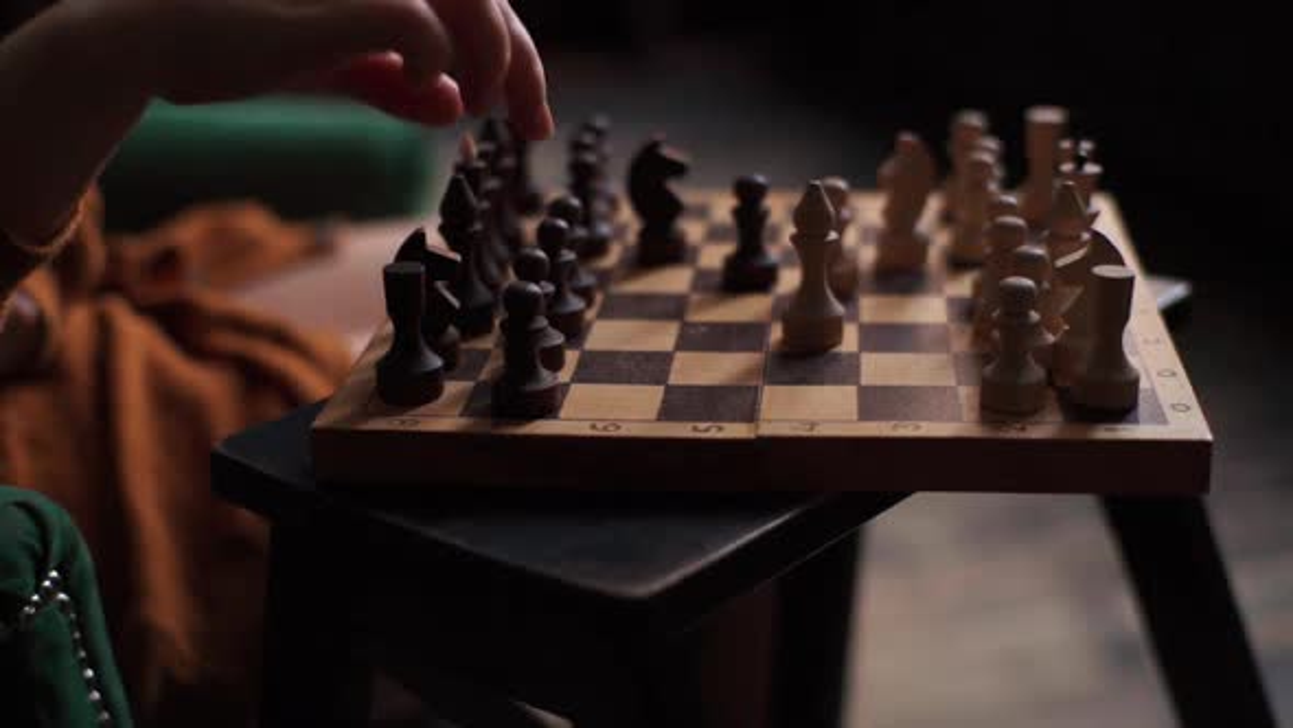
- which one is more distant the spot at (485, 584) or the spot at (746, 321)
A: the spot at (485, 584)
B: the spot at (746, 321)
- B
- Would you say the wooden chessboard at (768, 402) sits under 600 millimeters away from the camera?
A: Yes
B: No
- B
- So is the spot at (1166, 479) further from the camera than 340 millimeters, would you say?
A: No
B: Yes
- B
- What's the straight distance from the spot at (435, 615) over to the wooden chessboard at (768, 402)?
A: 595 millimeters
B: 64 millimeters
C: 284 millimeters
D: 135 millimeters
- D
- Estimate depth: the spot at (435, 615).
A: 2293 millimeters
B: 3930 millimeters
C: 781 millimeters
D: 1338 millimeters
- C
